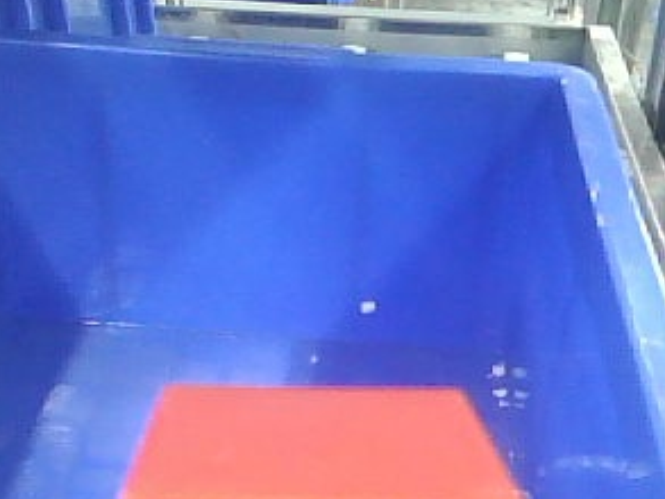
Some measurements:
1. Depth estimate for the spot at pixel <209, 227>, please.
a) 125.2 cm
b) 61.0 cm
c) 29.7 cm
b)
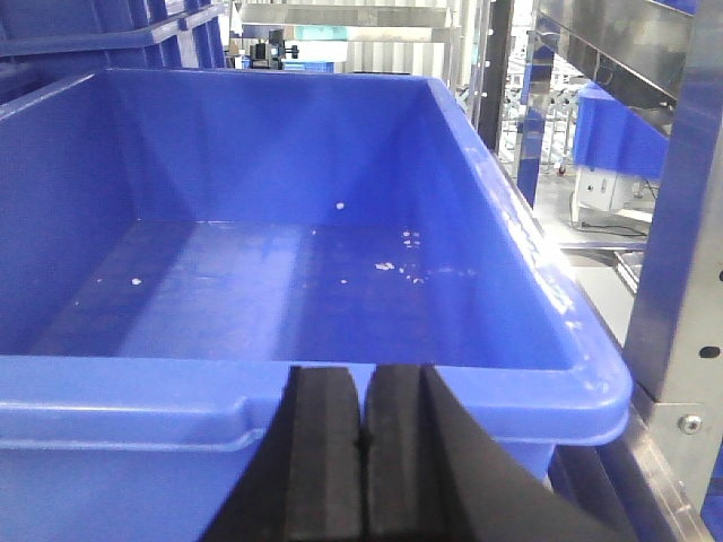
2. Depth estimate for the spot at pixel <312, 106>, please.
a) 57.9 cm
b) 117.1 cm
a)
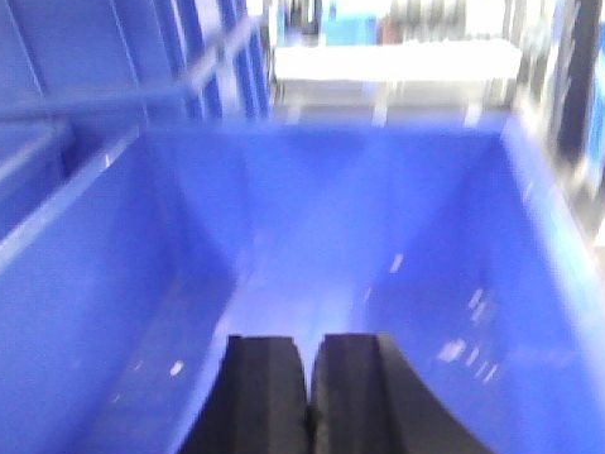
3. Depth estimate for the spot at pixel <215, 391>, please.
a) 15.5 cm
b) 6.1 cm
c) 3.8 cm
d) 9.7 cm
d)
